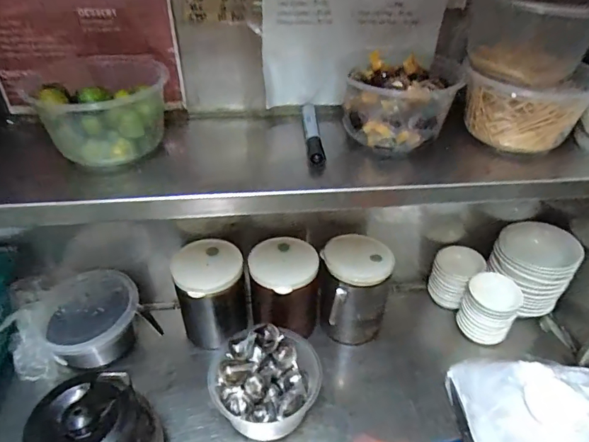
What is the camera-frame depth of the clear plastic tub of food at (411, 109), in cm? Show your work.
Opposite edges: (346, 84), (465, 84)
Physical span across the view ≈ 13.3 cm
Span in the image = 465 − 346 = 119 px
Focal length ≈ 440 px
Distance from the camera = focal length × physical span ÷ span in the image = 440 × 13.3 ÷ 119 = 49.2 cm
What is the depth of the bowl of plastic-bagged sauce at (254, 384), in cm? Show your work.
Opposite edges: (265, 323), (265, 441)
Physical span across the view ≈ 15.7 cm
Span in the image = 441 − 323 = 118 px
Distance from the camera = focal length × physical span ÷ span in the image = 440 × 15.7 ÷ 118 = 58.5 cm
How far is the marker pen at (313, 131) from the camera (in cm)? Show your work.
Opposite edges: (305, 104), (318, 166)
Physical span across the view ≈ 7.3 cm
Span in the image = √((318 − 305)² + (166 − 104)²) = 63 px
Distance from the camera = focal length × physical span ÷ span in the image = 440 × 7.3 ÷ 63 = 51.0 cm
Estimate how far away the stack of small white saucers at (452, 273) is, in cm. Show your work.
Opposite edges: (472, 248), (434, 301)
Physical span across the view ≈ 10.8 cm
Span in the image = √((472 − 434)² + (301 − 248)²) = 65 px
Distance from the camera = focal length × physical span ÷ span in the image = 440 × 10.8 ÷ 65 = 73.1 cm
